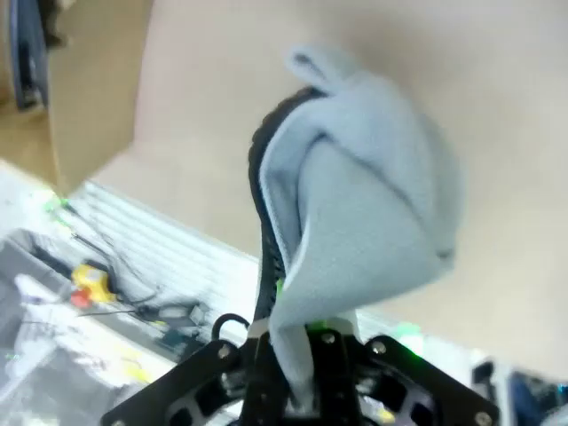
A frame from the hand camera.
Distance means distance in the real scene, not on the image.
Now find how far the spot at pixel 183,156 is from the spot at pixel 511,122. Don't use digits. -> Two hundred thirty-six millimetres.
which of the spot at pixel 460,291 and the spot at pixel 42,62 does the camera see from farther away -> The spot at pixel 460,291.
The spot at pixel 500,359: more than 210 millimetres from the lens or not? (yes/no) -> Yes.
